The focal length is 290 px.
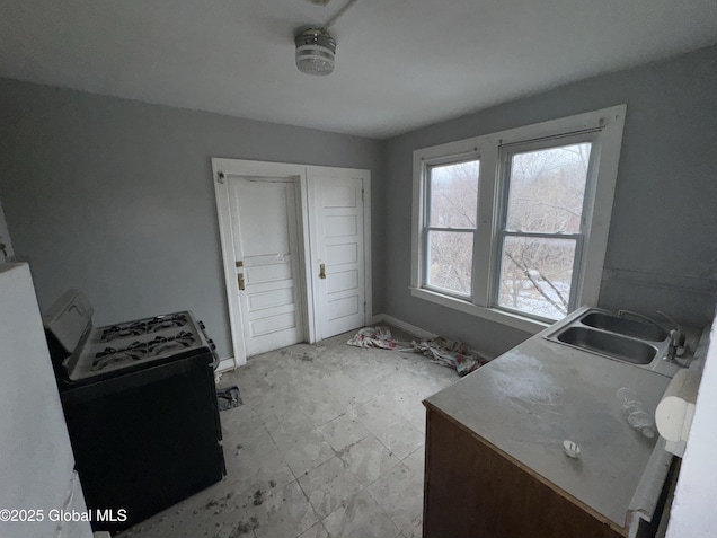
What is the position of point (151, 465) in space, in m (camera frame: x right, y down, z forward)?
(-1.06, 1.00, 1.45)

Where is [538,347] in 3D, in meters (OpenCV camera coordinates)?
(0.96, 0.42, 1.52)

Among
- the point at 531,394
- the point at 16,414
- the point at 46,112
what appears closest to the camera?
the point at 16,414

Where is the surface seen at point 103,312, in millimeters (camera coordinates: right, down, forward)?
(-1990, 343, 2215)

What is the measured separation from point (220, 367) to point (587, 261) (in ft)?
10.6

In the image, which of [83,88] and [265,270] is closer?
[83,88]

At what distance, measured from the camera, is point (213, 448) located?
5.29ft

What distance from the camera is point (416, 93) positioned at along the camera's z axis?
2139mm

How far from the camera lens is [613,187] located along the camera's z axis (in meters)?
1.89

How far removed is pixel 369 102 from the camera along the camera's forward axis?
7.54ft

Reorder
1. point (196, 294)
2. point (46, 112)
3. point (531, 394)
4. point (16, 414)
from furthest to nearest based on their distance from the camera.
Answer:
1. point (196, 294)
2. point (46, 112)
3. point (531, 394)
4. point (16, 414)

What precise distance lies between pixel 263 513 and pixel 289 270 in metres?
2.15

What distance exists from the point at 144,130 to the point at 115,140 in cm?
21

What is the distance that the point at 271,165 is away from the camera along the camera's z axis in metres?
2.78

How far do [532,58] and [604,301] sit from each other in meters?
1.67

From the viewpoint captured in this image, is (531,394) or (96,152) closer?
(531,394)

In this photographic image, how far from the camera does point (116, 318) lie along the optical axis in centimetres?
227

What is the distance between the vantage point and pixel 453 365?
109 inches

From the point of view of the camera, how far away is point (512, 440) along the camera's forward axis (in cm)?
93

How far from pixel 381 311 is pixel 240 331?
190 centimetres

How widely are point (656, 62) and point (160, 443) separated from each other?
3.48 m

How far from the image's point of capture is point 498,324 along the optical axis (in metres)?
2.68
